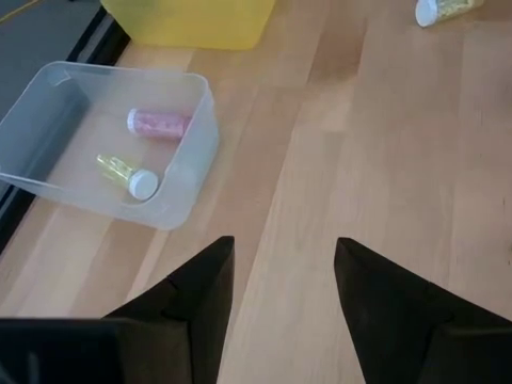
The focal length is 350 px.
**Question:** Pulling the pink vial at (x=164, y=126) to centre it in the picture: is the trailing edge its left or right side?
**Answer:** left

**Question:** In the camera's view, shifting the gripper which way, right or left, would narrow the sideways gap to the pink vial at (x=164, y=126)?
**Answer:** left

